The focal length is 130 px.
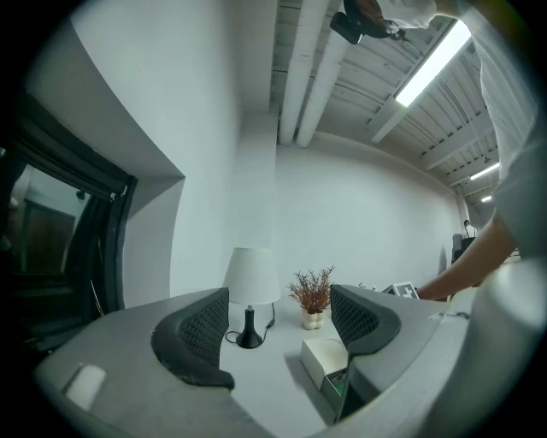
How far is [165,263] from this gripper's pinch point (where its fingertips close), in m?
0.46

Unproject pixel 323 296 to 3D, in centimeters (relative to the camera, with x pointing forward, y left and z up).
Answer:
(46.1, -19.6, -31.0)

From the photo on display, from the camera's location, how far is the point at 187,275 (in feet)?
1.46

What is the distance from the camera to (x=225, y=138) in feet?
2.52

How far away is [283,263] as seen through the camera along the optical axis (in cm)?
120.5

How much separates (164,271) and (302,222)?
115.5 centimetres

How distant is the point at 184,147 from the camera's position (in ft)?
1.23

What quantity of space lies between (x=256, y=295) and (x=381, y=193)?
190.8cm

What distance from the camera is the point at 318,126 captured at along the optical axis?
4.522ft

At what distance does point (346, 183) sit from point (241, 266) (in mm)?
1508

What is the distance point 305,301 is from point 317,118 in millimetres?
1477

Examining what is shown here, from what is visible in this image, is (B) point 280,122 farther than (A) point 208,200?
Yes

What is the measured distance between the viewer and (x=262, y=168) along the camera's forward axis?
43.75 inches

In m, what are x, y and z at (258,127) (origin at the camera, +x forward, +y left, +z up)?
(1.194, 0.176, 0.993)

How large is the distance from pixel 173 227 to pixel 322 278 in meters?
0.63

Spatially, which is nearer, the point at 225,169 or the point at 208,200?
the point at 208,200

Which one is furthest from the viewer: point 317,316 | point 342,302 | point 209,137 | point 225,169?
point 225,169

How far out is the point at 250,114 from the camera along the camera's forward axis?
1.22m

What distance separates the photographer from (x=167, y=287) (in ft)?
1.08

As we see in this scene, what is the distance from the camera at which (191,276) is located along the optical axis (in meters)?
0.48

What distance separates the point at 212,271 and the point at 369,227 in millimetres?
1642

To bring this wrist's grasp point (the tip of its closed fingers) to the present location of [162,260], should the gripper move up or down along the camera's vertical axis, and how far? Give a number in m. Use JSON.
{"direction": "down", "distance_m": 0.085}

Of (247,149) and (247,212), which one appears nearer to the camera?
(247,212)

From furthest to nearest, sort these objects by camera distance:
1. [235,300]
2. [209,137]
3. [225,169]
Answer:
[225,169], [209,137], [235,300]

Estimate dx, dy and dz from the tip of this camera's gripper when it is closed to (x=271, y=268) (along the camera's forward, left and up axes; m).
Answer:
(0.288, 0.020, -0.101)

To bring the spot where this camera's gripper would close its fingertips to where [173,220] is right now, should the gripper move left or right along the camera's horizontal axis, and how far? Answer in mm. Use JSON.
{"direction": "left", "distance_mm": 362}

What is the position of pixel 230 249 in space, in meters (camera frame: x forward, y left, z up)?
(0.953, 0.346, -0.227)
